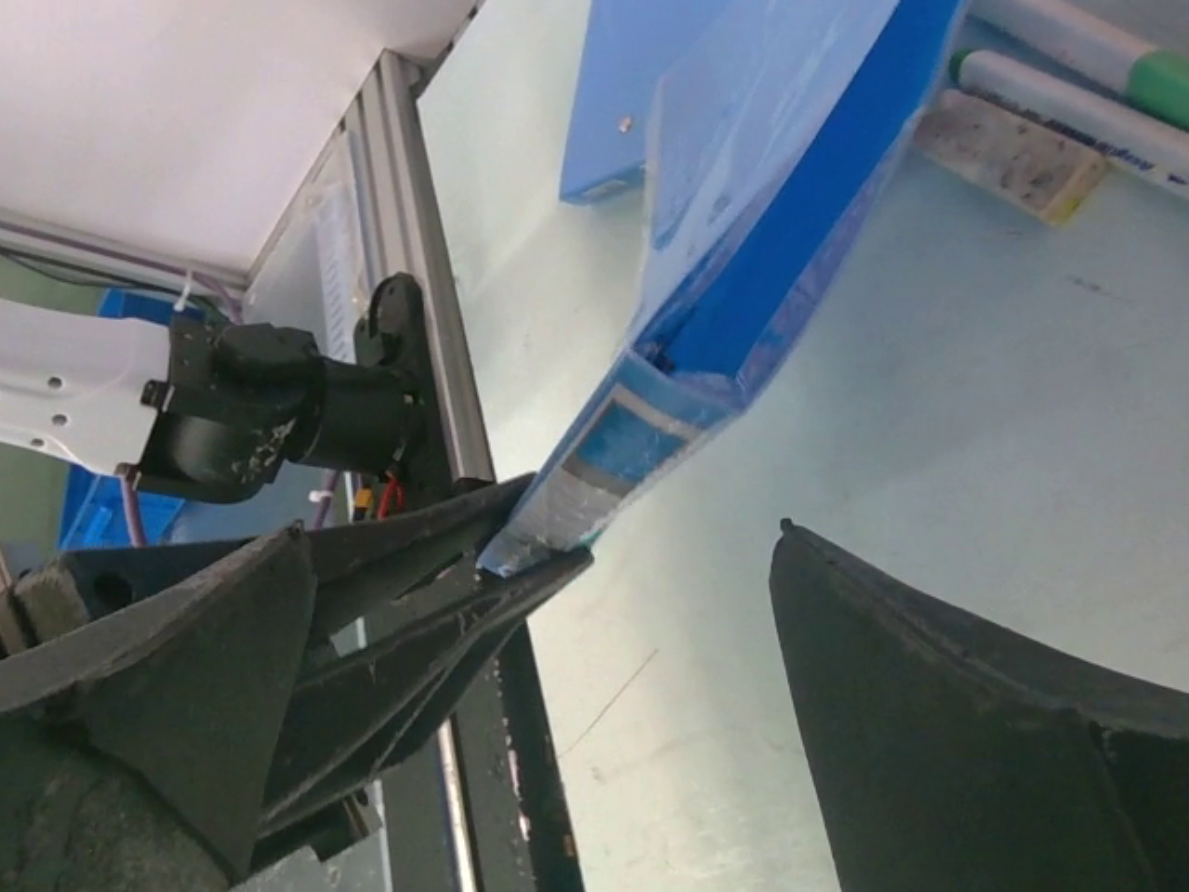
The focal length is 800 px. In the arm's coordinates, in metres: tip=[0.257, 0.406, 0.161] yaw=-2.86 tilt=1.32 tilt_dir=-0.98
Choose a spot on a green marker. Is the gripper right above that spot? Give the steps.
Green marker: at (1180, 91)
Spot straight below the gripper: (915, 592)
Offset right in the picture ≈ 0.090 m
Offset up in the picture ≈ 0.116 m
Picture right, in the arm's axes = (cos(yaw), sin(yaw)) = (cos(-2.86), sin(-2.86)) = (-0.961, -0.278)
Picture up, in the arm's axes = (-sin(yaw), cos(yaw)) = (0.278, -0.961)
Move = offset right · picture right + offset up · picture up = 0.090 · (-0.961, -0.278) + 0.116 · (0.278, -0.961) = (-0.054, -0.136) m
Goal = tip + move = (0.257, 0.406) + (-0.054, -0.136) = (0.203, 0.270) m
Distance to move = √((-0.054)² + (-0.136)²) = 0.146 m
Lined up (within 0.02 m)? 0.146 ≥ 0.02, so no
